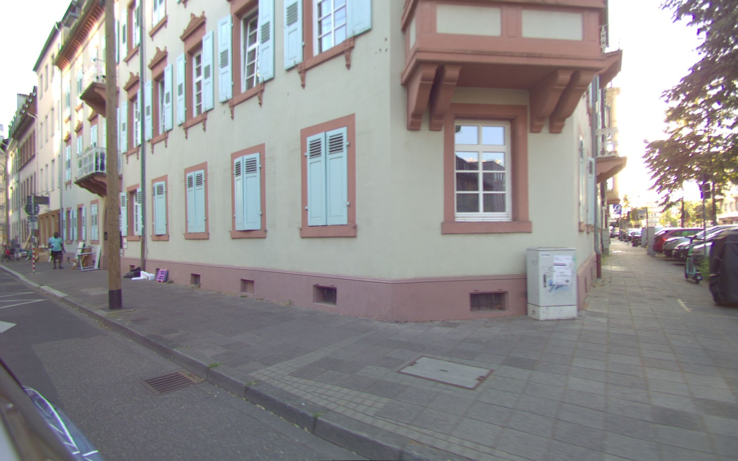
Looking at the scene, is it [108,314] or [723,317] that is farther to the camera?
[108,314]

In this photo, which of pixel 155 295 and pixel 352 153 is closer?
pixel 352 153

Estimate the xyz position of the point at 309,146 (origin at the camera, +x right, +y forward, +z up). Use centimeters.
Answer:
(-98, 705, 147)

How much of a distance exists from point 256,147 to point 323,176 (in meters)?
2.40

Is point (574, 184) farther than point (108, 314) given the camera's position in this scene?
No

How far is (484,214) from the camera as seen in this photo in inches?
241

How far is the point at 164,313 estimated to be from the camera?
38.7ft

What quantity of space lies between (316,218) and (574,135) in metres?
4.47

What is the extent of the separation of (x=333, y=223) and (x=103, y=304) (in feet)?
19.1

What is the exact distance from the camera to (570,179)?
613cm

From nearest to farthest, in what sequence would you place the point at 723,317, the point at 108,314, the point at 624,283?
1. the point at 723,317
2. the point at 108,314
3. the point at 624,283

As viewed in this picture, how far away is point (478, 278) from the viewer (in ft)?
19.4

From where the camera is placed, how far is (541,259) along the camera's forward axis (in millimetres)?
5566

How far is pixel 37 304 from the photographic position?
30.4 feet

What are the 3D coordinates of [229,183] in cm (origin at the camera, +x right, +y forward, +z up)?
(-318, 909, 104)

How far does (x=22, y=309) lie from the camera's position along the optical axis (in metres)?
8.55

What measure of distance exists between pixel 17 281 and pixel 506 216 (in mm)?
18294

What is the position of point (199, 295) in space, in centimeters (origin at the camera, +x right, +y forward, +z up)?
(-404, 947, -159)

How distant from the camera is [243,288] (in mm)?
8733

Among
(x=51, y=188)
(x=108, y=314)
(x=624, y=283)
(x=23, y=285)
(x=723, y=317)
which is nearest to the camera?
(x=723, y=317)

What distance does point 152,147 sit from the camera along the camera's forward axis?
12.5m

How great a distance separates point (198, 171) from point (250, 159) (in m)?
2.70

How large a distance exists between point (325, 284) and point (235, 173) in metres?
3.78
